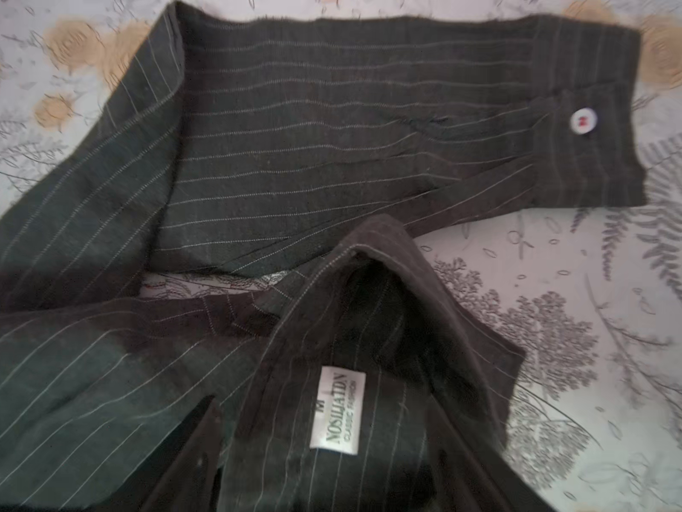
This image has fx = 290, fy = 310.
Question: Along the gripper's forward direction, how far do the fingertips have left to the dark pinstriped shirt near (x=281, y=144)? A rough figure will do.
Answer: about 4 in

Question: Along the gripper's pointing direction, would the white button lie beyond a 2 in advance? (Y/N)
Answer: Y

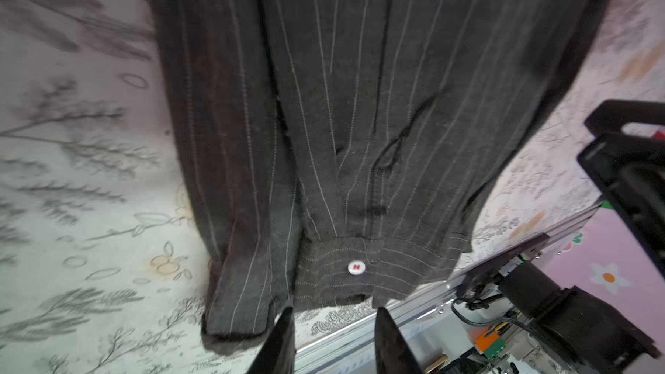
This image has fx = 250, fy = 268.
Question: Along the gripper's forward direction, how far do the fingertips have left to the white button? A rough figure will do.
Answer: about 2 in

Question: Along the gripper's pointing direction, would the cloth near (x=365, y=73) lie beyond a 3.6 in advance? (Y/N)
Answer: N

